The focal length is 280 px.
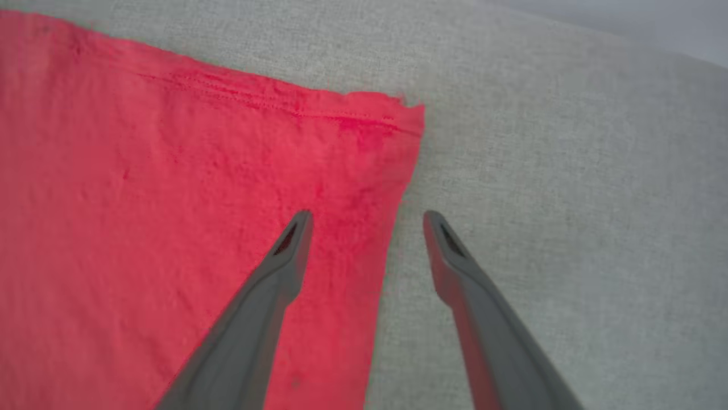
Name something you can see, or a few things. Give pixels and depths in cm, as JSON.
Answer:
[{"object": "cushion", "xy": [591, 122], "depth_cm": 17.8}]

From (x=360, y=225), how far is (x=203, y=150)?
0.107m

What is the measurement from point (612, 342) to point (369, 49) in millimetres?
248

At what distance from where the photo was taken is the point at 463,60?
0.180 metres

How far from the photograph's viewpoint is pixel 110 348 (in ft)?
0.539

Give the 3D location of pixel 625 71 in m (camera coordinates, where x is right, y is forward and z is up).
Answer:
(0.185, 0.185, 0.092)

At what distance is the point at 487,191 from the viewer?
171mm

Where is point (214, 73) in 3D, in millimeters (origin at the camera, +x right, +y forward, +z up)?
(-95, 174, 83)

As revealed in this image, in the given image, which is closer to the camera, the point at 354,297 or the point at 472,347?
the point at 472,347

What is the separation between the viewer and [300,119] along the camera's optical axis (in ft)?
0.564

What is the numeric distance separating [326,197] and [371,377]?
0.113 meters

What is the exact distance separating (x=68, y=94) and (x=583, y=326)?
0.366 meters

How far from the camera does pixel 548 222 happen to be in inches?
6.73

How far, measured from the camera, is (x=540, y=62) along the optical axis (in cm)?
18.1

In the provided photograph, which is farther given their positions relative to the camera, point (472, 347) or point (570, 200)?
point (570, 200)

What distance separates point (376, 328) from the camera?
166 millimetres

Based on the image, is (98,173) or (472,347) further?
(98,173)

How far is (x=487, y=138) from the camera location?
0.174m
